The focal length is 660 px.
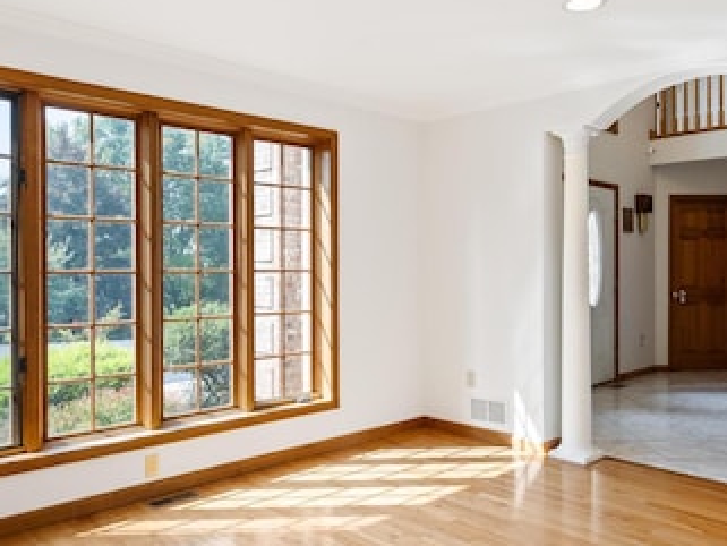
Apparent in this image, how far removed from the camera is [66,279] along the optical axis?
146 inches

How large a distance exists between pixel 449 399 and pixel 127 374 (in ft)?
8.33

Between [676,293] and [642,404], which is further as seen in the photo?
[676,293]

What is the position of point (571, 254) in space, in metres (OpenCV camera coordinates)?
(1.49, -0.13, 4.66)

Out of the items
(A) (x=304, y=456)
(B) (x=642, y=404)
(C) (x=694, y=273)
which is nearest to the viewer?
(A) (x=304, y=456)

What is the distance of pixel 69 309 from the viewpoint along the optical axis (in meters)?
3.70

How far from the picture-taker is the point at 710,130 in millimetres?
7471

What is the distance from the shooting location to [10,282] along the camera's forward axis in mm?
3500

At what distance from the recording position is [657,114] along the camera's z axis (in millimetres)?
7917

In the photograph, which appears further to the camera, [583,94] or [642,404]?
[642,404]

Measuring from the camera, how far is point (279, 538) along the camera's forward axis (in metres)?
3.31

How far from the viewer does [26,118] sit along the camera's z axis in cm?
350

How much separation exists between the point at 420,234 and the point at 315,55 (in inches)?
78.9

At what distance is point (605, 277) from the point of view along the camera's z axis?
7349mm

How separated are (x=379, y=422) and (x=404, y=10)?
10.3 ft

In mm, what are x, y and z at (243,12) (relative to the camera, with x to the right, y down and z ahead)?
(-596, -1300, 3291)

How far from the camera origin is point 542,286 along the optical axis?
4722 mm

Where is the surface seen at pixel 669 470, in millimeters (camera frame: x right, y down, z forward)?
(2002, 1287, 4267)

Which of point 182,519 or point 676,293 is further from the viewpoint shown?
point 676,293

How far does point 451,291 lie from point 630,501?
83.2 inches

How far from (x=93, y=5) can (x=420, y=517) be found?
3.09m

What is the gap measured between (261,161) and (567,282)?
2321 mm

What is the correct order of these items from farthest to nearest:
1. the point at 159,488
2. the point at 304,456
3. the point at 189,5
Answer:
1. the point at 304,456
2. the point at 159,488
3. the point at 189,5
